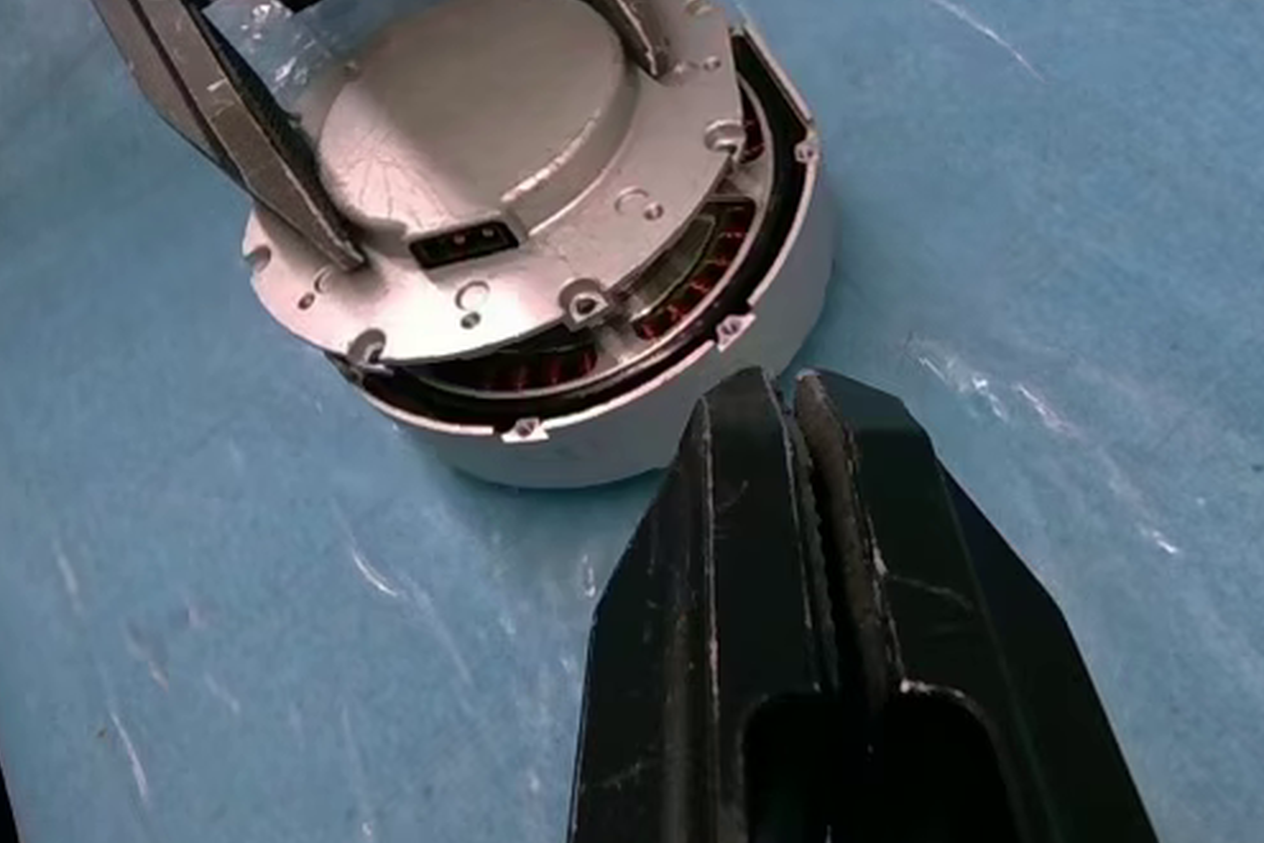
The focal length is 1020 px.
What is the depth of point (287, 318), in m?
0.16
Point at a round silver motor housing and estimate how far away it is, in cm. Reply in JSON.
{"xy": [596, 236], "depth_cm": 15.3}
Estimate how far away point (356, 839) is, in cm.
16.0
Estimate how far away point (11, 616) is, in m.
0.20
